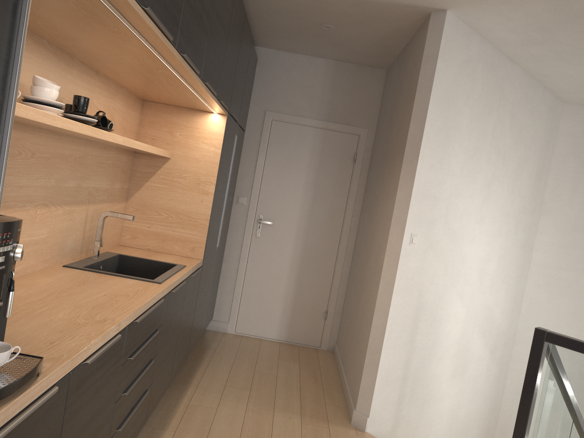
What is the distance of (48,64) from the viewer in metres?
2.18

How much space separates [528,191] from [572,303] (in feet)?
4.07

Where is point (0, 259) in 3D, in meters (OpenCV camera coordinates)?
(-0.69, 0.10, 1.19)

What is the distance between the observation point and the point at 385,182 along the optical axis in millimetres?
3733

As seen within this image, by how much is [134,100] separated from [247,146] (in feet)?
5.05

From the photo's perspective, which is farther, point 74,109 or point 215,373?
point 215,373

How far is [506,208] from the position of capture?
4.19 m

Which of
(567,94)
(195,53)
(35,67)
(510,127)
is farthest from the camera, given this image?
(567,94)

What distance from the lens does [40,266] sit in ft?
8.00

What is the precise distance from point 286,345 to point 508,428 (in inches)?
90.3

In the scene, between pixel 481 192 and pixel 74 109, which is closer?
pixel 74 109

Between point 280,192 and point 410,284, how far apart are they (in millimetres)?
1815

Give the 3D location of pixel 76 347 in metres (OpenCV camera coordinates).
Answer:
(-0.66, 0.39, 1.55)

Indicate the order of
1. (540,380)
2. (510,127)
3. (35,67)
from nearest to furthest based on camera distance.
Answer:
1. (35,67)
2. (540,380)
3. (510,127)

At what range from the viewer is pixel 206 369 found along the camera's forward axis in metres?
3.82

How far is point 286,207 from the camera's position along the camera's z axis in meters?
4.77

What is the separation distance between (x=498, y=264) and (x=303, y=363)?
1857 millimetres

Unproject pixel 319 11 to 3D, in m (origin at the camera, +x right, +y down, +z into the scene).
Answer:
(0.19, -1.44, 3.51)

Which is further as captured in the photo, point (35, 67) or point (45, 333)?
point (35, 67)

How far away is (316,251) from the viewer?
4.79 metres

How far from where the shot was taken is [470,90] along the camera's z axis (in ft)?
11.4

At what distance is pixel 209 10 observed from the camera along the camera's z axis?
2.39 meters

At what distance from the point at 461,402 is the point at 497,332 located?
2.36 ft
